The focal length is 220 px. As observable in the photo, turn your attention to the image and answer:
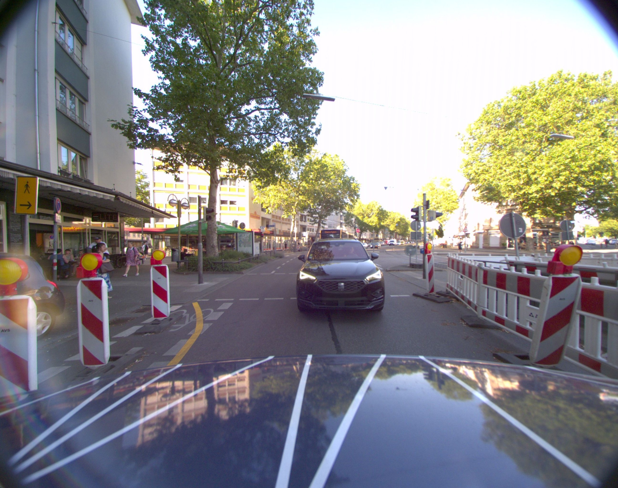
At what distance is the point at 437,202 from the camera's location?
2043 inches

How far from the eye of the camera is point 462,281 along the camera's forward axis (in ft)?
15.6

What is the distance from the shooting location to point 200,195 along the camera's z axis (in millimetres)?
30742

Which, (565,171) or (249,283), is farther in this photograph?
(565,171)

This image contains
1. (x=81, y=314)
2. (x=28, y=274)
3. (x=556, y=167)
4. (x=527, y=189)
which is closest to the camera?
(x=81, y=314)

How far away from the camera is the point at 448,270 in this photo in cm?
555

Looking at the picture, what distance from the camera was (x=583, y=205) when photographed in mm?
33453

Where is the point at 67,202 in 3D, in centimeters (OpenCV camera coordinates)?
(-1080, -195, 964)

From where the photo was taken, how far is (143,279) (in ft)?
12.8

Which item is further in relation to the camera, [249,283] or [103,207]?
[103,207]

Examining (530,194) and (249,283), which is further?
(530,194)

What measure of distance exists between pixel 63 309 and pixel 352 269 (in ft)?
14.4

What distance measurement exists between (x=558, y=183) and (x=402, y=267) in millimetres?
23869

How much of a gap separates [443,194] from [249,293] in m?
56.1

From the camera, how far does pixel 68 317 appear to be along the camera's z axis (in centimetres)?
237

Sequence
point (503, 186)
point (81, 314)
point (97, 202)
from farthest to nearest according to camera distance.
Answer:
point (503, 186) → point (97, 202) → point (81, 314)

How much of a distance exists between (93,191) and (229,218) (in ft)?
79.8

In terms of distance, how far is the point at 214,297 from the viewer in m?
6.83

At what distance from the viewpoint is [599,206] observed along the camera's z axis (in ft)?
98.1

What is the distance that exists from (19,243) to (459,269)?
1498 cm

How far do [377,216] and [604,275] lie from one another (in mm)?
75385

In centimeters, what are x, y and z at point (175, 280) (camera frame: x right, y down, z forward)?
(-596, 152, 962)

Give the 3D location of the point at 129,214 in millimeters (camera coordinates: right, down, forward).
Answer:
(-12180, -2154, 14615)
